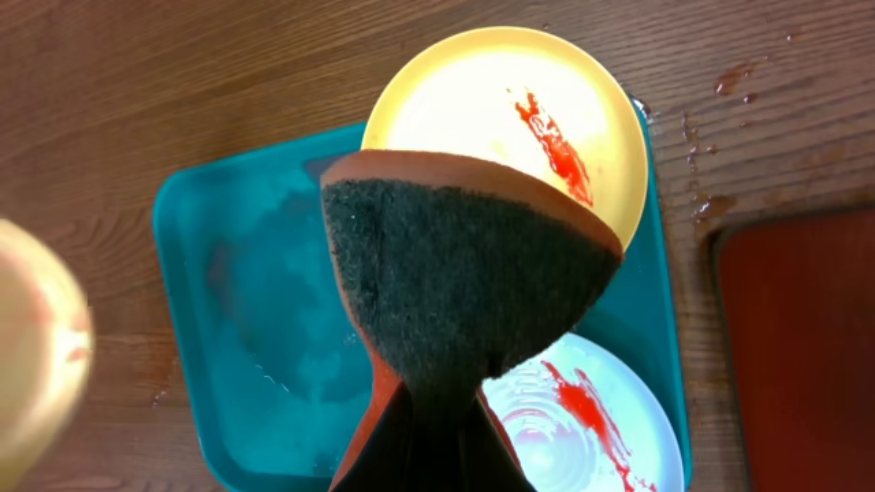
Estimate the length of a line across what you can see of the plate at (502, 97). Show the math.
Actual span: about 16.7 cm
Edge pixels: (401, 70), (646, 163)
Apparent span = sqrt((646 - 401)^2 + (163 - 70)^2) = 262 px
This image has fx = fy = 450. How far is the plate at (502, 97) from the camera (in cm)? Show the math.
Depth = focal length * actual span / apparent span = 450 * 16.7 / 262 = 28.7 cm
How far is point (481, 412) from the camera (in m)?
0.08
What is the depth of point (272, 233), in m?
0.38
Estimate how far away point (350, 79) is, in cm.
34.5
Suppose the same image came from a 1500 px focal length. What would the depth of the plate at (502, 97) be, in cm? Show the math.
Depth = focal length * actual span / apparent span = 1500 * 16.7 / 262 = 95.6 cm
